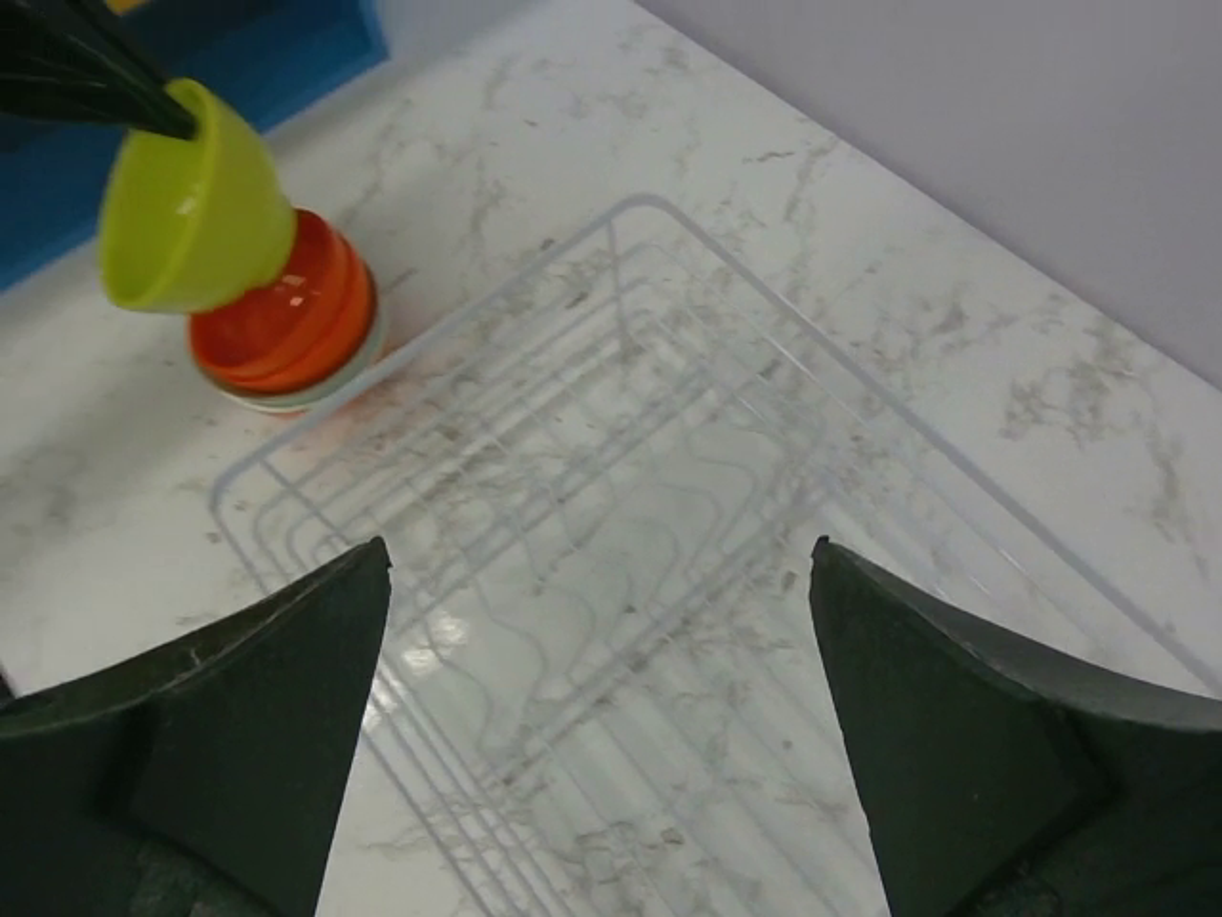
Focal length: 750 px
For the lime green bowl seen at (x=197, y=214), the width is 0.095 m.
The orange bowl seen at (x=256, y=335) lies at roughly 0.418 m from the camera.
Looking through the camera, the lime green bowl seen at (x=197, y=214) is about 0.320 m away.
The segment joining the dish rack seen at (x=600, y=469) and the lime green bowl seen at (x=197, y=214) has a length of 0.271 m.
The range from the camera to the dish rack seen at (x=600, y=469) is 0.497 m.
